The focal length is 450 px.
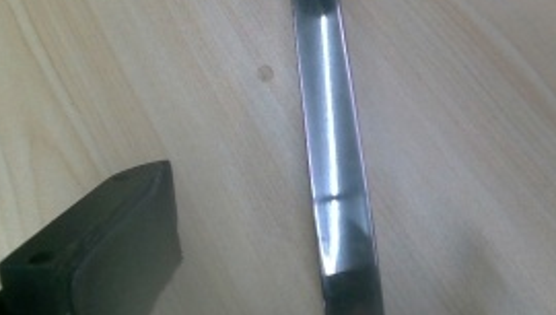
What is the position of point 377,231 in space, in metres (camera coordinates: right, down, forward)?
(0.031, 0.023, 0.138)

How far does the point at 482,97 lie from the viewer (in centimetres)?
14.7

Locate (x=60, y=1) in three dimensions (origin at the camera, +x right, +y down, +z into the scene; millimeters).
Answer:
(-82, -60, 181)

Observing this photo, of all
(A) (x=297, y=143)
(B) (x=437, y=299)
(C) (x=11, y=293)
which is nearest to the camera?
(C) (x=11, y=293)

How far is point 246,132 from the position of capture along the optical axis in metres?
0.154

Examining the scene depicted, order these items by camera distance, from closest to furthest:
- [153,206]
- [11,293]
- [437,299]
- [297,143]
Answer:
[11,293]
[153,206]
[437,299]
[297,143]

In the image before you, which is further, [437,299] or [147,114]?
[147,114]

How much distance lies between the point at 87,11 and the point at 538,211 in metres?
0.176

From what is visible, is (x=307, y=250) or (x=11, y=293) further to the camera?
(x=307, y=250)

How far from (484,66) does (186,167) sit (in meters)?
0.109

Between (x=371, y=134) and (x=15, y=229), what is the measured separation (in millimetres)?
118

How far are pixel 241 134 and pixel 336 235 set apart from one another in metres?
0.047

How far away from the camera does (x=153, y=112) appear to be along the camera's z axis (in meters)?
0.161

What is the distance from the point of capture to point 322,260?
0.137m

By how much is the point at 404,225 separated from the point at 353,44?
0.068 m

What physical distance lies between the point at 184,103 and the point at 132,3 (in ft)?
0.161

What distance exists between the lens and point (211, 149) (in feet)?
0.504

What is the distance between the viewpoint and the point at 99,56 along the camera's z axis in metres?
0.171

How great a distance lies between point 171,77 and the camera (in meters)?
0.164

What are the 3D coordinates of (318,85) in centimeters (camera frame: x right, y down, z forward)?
(1.4, -2.5, 15.2)

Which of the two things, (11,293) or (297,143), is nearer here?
(11,293)

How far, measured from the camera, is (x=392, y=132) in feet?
0.483

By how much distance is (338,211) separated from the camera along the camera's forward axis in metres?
0.139
